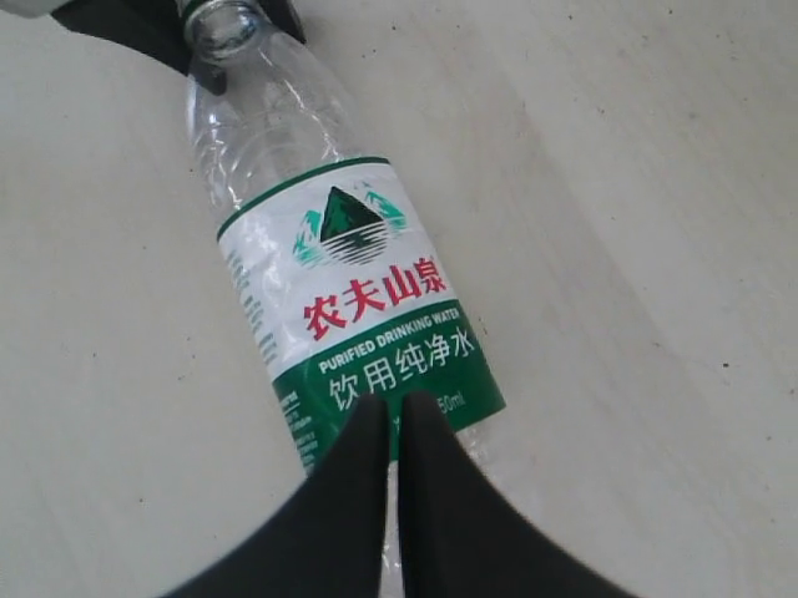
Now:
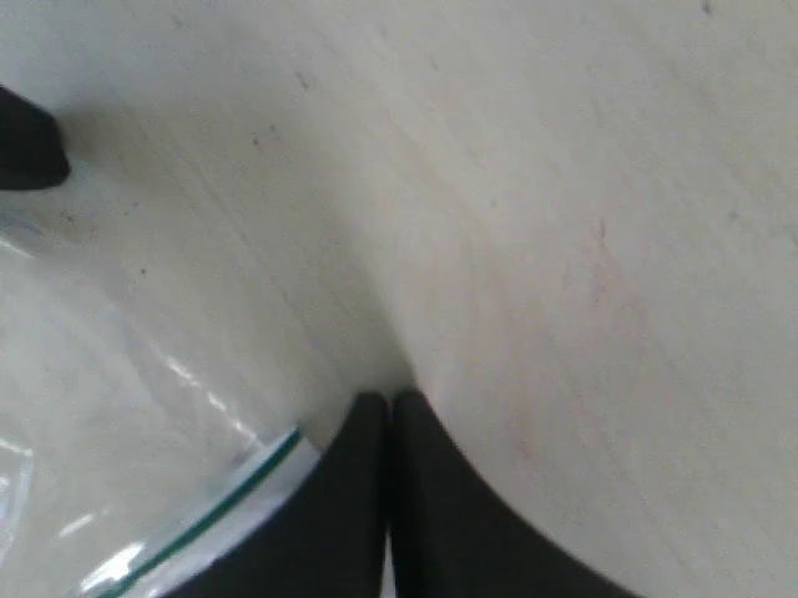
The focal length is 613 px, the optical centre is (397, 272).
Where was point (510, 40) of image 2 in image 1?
[492, 42]
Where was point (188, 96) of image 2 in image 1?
[348, 49]
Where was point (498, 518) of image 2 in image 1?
on the gripper
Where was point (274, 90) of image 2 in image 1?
[390, 50]
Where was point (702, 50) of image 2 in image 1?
[558, 53]
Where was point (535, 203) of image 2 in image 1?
[494, 102]
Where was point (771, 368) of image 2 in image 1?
[576, 167]
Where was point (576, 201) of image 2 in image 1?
[510, 102]
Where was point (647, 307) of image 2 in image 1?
[533, 143]
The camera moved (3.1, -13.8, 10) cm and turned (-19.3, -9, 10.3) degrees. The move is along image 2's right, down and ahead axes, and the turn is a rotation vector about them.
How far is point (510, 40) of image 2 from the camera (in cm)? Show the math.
In image 1: (492, 42)
Lens distortion: small
Corrected for the turn = (492, 42) rotated by (19.3, 9, -10.3) degrees = (551, -284)
Parallax in y = -284 − 40 = -324 px
Pixels from centre = -284 − 272 = -556 px
Depth = (focal length × move down − pixels from centre × move ahead) ÷ parallax = (613 × (-13.8) − (-556) × 10) ÷ (-324) = (-8459.4 − (-5560)) ÷ (-324) = -2899.4 ÷ (-324) = 8.9 cm
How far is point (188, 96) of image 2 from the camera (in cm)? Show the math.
In image 1: (348, 49)
Lens distortion: small
Corrected for the turn = (348, 49) rotated by (19.3, 9, -10.3) degrees = (376, -219)
Parallax in y = -219 − 96 = -315 px
Pixels from centre = -219 − 272 = -491 px
Depth = (focal length × move down − pixels from centre × move ahead) ÷ parallax = (613 × (-13.8) − (-491) × 10) ÷ (-315) = (-8459.4 − (-4910)) ÷ (-315) = -3549.4 ÷ (-315) = 11.3 cm
